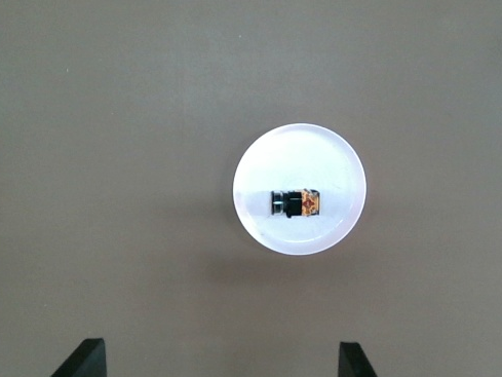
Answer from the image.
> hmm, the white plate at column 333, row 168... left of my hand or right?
Right
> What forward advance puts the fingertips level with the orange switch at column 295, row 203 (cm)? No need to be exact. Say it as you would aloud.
Thirty-nine centimetres
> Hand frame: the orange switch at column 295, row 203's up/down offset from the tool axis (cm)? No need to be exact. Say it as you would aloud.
Up by two centimetres
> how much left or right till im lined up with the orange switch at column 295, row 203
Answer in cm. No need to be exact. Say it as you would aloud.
Right by seven centimetres
